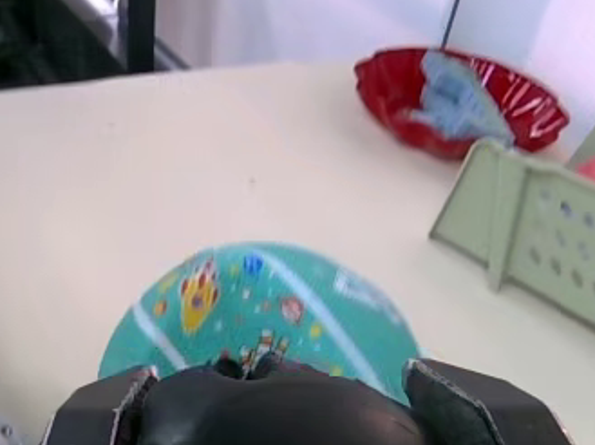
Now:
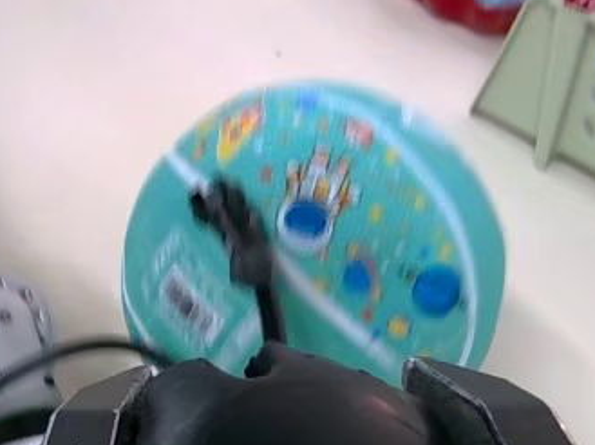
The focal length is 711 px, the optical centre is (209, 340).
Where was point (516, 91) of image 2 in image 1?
[468, 221]
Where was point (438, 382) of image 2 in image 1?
on the gripper
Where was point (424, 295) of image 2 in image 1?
out of view
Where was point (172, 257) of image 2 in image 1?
hidden
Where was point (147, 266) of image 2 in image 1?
hidden
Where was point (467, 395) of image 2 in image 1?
on the gripper
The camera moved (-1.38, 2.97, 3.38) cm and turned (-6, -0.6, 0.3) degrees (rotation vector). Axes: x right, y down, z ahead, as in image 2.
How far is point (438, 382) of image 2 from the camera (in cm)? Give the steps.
Same point in image 1: it moves with the camera, so can't triangulate
Depth ≈ 8.3 cm
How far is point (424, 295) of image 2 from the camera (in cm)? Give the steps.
Same point in image 1: out of view, so can't triangulate
Depth ≈ 27.2 cm
